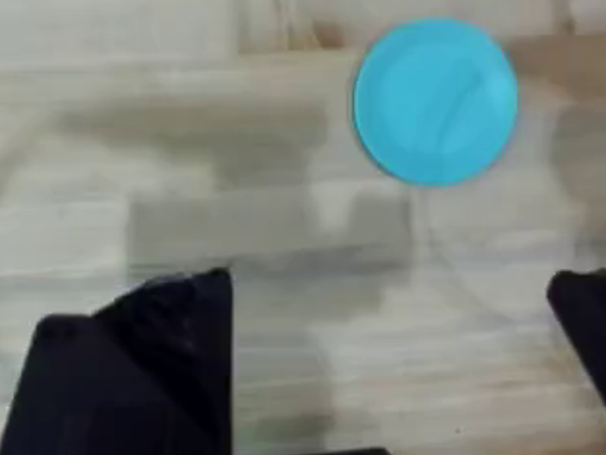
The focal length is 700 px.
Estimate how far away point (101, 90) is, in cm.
47.6
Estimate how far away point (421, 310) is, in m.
0.508
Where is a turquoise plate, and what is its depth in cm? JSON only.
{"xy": [432, 97], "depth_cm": 48.8}
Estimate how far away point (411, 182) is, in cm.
49.3
